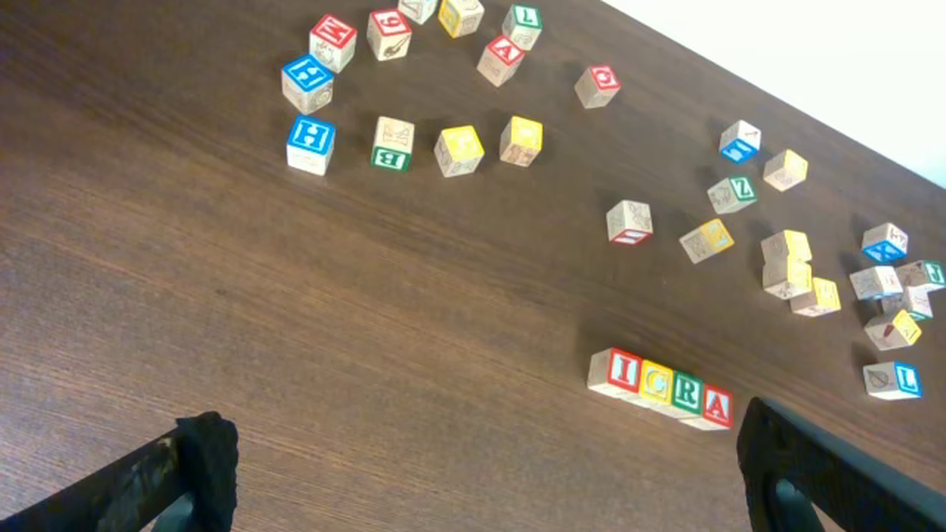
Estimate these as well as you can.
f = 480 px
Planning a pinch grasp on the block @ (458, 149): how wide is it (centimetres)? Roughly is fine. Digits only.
4

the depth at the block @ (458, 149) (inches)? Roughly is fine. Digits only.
16

